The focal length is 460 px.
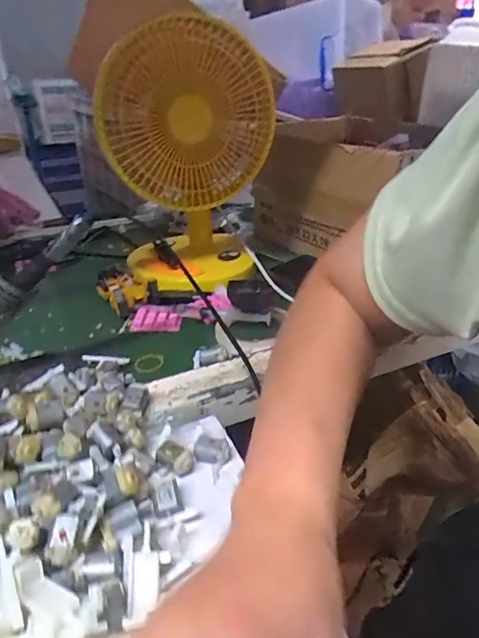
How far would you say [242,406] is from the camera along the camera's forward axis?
45.4 centimetres

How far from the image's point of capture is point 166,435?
0.380 metres

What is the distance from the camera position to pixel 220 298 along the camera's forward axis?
603mm

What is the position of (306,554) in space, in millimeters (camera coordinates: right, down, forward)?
(29, 103, 203)

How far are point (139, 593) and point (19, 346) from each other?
344mm

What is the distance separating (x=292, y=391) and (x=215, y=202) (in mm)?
382

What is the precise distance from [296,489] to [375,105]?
1.490 meters

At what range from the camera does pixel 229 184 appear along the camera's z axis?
0.620 m

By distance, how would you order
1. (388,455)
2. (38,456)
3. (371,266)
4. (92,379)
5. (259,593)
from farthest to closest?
(388,455) > (92,379) > (38,456) > (371,266) > (259,593)

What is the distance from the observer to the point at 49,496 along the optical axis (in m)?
0.294

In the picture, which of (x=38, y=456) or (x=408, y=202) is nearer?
(x=408, y=202)

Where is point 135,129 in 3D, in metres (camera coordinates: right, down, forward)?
(-0.121, -0.220, 0.539)

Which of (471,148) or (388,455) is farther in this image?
(388,455)

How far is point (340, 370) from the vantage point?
31.2cm

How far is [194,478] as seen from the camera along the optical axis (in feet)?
1.210

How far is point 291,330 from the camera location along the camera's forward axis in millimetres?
355

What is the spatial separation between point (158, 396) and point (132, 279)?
25.4 centimetres

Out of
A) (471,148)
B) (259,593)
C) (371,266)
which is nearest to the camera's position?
(259,593)

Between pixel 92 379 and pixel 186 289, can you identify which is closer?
pixel 92 379

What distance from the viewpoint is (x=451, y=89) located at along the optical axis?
3.923 feet

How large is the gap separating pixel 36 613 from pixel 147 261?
1.634ft

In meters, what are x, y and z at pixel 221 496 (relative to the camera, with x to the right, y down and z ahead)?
(-0.013, 0.134, 0.350)

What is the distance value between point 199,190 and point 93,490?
40.4 centimetres
